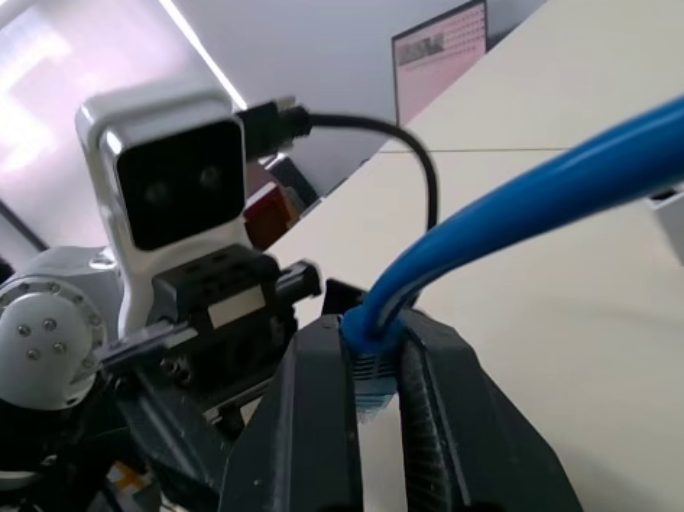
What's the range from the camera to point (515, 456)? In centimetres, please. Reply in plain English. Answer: The camera sees point (515, 456) at a depth of 6.4 cm.
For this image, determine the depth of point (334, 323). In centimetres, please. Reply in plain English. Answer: The camera is separated from point (334, 323) by 9.1 cm.
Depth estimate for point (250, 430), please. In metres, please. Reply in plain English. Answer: Seen from the camera, point (250, 430) lies at a depth of 0.068 m.
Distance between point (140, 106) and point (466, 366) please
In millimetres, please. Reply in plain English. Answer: Between point (140, 106) and point (466, 366), the distance is 130 mm.
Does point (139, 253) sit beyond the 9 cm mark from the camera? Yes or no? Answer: yes
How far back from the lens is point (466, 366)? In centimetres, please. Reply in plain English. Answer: The depth of point (466, 366) is 7.5 cm.
